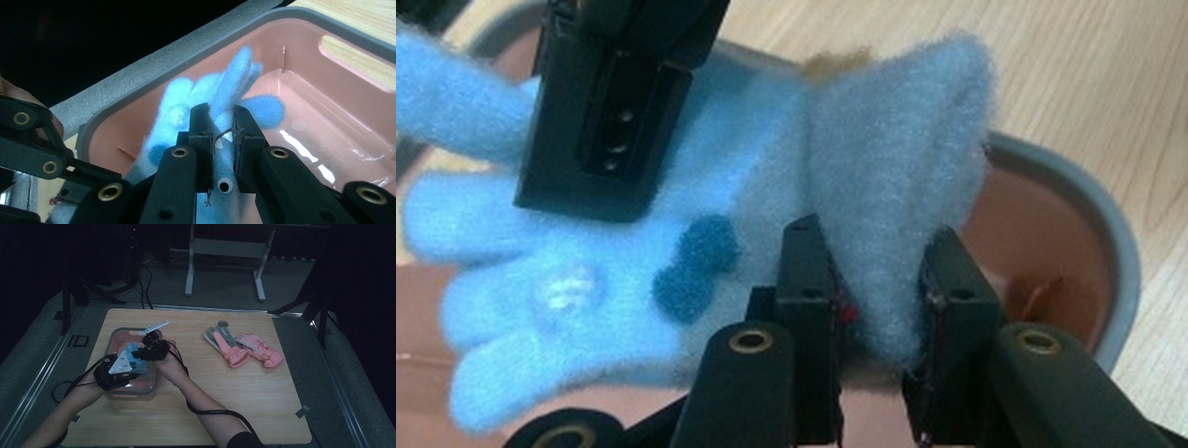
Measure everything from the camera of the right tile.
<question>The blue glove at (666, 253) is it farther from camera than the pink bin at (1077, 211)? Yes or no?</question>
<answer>No.</answer>
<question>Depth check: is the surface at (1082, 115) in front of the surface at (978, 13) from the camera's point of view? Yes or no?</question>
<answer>Yes.</answer>
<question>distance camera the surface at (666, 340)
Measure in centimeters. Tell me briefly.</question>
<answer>Close to 9.2cm.</answer>
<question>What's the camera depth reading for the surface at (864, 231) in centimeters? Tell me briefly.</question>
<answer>8.7cm.</answer>
